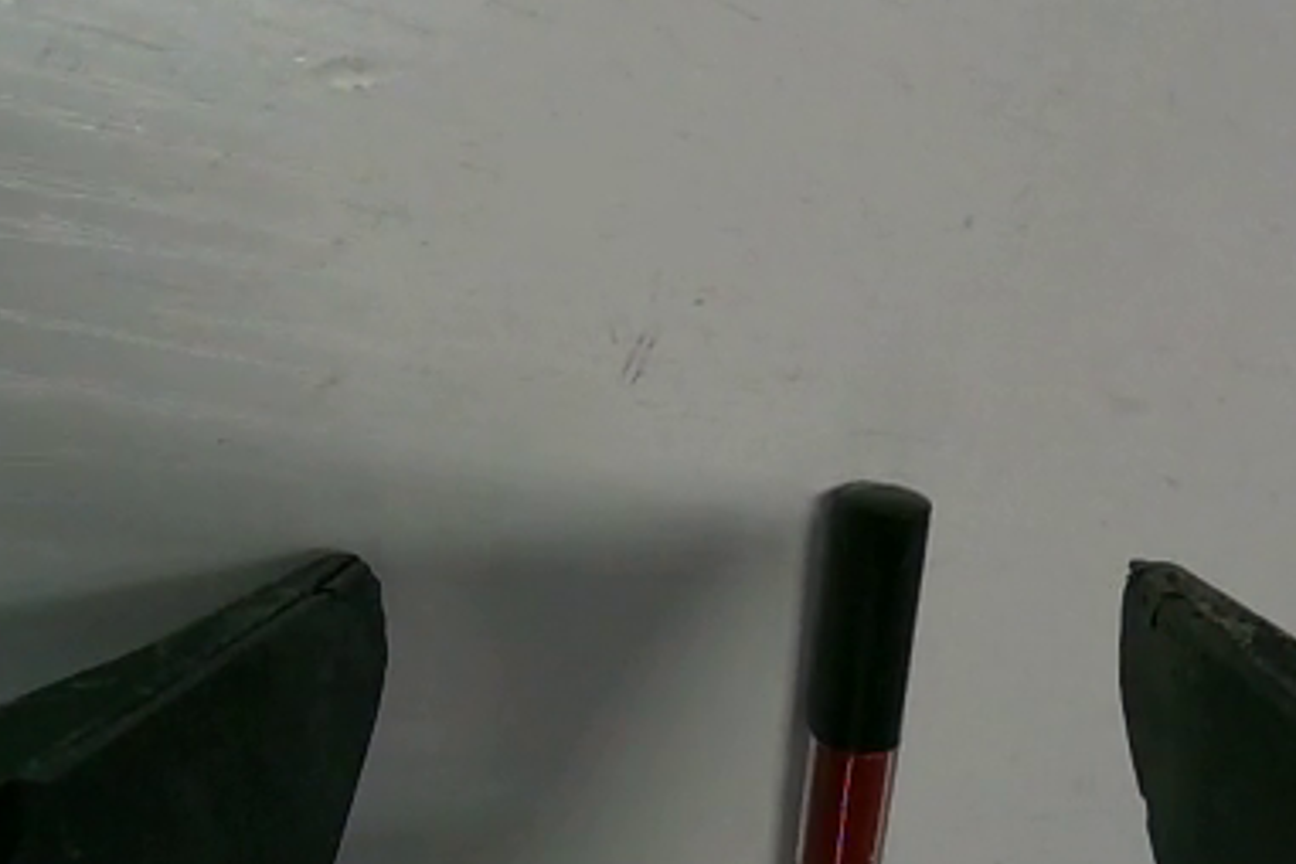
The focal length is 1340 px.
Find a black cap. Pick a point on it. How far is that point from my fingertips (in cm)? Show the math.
Where the fingertips would meet: pixel (742, 589), depth ≈ 14.9 cm
Black cap: pixel (872, 528), depth ≈ 18.9 cm
Forward = object depth − fingertip depth = 18.9 − 14.9 = 4.0 cm
Right of the fingertips ≈ 1.7 cm
Down from the fingertips ≈ -0.4 cm
Distance = √(forward² + right² + down²) = √(4.0² + 1.7² + (-0.4)²) = 4.4 cm
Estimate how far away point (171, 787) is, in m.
0.101
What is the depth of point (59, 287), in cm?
12.3
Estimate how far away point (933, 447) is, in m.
0.205
